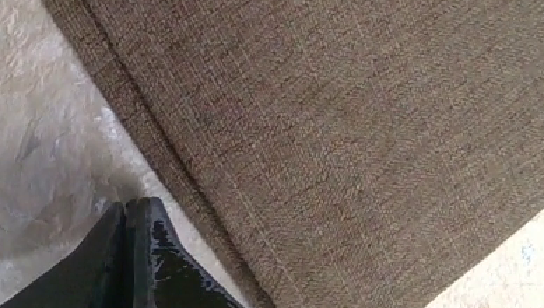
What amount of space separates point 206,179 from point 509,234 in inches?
4.44

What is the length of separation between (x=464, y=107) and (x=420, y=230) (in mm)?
39

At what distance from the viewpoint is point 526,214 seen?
21.5cm

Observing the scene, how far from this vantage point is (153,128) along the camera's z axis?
0.143 metres

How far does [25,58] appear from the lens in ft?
0.404

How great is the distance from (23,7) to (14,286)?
0.222ft

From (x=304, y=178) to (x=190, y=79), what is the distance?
4.6cm

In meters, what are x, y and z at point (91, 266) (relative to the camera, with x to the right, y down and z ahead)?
(-0.031, 0.019, 0.101)

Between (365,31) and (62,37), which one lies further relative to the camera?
(365,31)

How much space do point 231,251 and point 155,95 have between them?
0.051 m

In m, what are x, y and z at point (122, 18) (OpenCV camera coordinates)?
(-0.034, -0.030, 0.129)

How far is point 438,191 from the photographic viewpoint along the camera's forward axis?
0.194 meters

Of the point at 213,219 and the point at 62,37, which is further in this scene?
the point at 213,219

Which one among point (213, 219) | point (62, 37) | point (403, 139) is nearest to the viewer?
point (62, 37)

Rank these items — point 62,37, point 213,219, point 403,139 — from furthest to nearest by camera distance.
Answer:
1. point 403,139
2. point 213,219
3. point 62,37

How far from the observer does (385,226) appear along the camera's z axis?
0.188 m

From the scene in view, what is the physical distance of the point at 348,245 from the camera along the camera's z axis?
0.185 m

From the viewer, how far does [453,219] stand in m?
0.200

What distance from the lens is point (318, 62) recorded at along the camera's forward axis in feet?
0.527

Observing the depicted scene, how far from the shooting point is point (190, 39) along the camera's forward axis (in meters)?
0.140

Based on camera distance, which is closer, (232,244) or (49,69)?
(49,69)

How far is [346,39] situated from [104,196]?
7.5 cm

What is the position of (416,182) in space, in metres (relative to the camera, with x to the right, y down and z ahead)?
(0.041, 0.008, 0.189)
